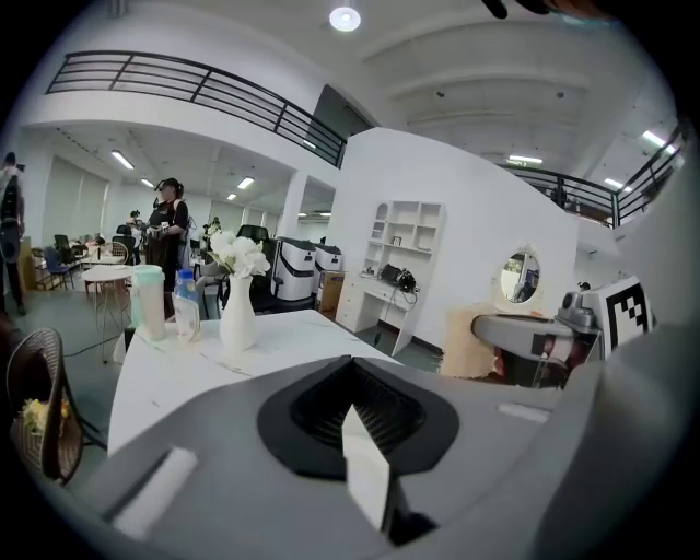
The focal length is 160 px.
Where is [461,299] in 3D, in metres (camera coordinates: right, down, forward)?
(1.398, 0.277, 1.812)

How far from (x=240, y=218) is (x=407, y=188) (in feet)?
15.877

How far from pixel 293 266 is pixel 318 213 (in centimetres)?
384.1

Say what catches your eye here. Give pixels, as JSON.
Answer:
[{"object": "plate", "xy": [366, 473]}]

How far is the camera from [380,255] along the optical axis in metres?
2.436

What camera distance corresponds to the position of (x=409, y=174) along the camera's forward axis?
7.285ft

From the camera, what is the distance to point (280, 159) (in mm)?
2324

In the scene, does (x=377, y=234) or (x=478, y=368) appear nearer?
(x=478, y=368)

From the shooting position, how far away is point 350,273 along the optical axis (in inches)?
88.66

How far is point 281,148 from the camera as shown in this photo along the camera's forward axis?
2.260m

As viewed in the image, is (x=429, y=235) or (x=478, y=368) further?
(x=429, y=235)

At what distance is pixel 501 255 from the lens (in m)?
1.513

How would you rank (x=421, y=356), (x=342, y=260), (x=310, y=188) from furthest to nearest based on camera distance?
(x=310, y=188) → (x=342, y=260) → (x=421, y=356)

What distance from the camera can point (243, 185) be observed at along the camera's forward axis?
3402mm

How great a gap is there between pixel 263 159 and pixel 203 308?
2.488 m

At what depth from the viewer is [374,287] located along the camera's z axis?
2.012m

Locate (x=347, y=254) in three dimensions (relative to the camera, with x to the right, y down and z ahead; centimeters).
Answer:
(-2.0, -41.5, 300.1)

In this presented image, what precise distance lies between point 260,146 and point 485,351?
3228mm
